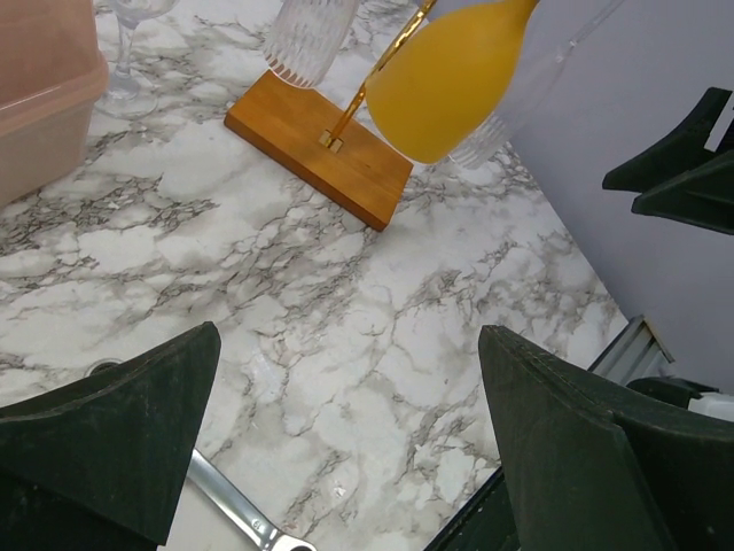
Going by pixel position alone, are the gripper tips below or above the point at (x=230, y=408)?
above
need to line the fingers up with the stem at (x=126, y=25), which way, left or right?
left
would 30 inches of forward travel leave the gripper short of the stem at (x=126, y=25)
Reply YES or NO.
NO
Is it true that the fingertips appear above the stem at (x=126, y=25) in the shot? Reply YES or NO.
NO
